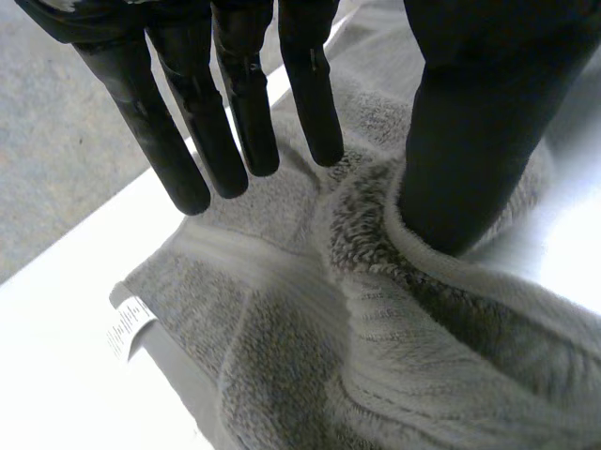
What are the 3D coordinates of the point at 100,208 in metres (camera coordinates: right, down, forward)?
(-0.348, -0.034, 0.634)

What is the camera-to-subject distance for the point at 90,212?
2.077 feet

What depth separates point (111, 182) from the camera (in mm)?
640

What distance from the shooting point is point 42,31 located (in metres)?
0.541

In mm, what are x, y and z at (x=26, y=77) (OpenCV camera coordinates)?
(-410, -226, 545)

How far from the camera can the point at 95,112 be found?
601mm

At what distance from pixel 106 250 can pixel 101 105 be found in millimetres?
251

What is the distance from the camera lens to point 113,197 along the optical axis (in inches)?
25.33

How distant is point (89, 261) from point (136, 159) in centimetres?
20.9

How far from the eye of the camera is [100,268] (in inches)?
19.83

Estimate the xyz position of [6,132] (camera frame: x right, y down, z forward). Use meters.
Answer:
(-0.444, -0.144, 0.550)

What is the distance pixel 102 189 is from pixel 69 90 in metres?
0.164

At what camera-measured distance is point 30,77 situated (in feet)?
1.796

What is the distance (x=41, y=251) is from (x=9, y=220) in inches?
2.61

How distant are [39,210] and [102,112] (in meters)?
0.191

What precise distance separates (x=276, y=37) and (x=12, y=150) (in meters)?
0.495

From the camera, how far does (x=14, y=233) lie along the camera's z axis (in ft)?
1.932

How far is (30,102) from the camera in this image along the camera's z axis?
0.554 m
